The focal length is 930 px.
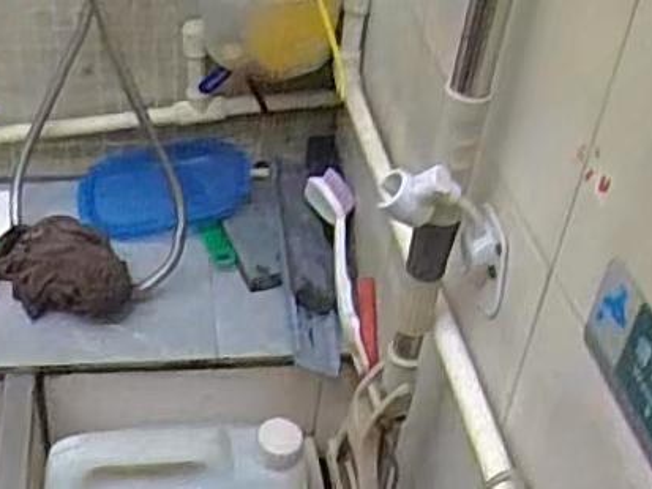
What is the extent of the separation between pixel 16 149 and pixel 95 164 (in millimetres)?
90

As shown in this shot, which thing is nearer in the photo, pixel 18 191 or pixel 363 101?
pixel 363 101

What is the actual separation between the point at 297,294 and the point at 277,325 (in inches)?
1.53

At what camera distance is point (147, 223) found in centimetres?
106.0

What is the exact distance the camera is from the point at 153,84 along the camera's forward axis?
3.348 feet

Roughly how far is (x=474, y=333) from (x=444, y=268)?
5.0 cm

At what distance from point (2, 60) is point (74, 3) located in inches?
4.58

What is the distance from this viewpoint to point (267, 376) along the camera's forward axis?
0.99 meters

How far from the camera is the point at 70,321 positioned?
95.3cm

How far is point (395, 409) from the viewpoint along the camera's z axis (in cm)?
72.9

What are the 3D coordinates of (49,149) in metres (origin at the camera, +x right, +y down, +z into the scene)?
(-0.317, -0.110, 1.058)

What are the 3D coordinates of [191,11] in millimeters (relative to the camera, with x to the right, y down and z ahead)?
(-139, -242, 963)

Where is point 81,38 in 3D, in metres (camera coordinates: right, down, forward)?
(-0.257, -0.216, 0.970)

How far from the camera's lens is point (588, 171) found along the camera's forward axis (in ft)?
1.62

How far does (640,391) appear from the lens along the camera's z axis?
0.45m

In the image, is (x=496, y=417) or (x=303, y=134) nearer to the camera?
(x=496, y=417)

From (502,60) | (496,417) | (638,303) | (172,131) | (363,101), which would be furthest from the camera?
(172,131)

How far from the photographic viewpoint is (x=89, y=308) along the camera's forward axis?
937 mm

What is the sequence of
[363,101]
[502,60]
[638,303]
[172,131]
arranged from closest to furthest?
[638,303] < [502,60] < [363,101] < [172,131]

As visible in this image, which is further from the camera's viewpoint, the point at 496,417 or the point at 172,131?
the point at 172,131

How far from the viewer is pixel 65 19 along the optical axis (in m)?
0.96

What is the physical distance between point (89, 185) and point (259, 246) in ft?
0.73

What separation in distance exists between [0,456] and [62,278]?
229 millimetres
